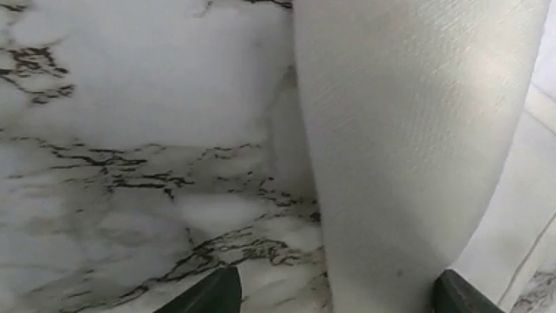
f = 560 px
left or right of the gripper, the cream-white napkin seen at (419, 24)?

right

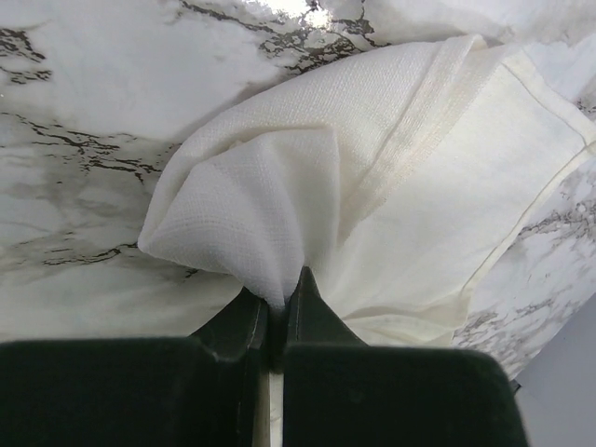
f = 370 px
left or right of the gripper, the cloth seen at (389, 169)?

right

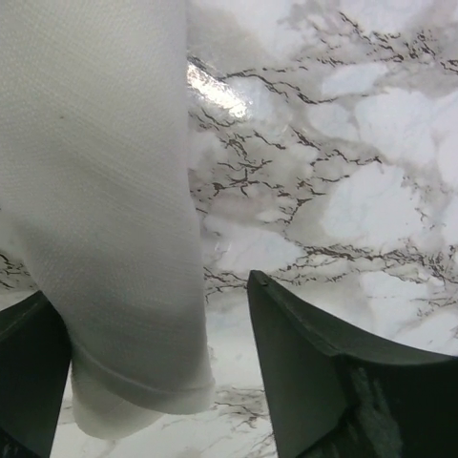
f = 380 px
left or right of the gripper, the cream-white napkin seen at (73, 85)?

left

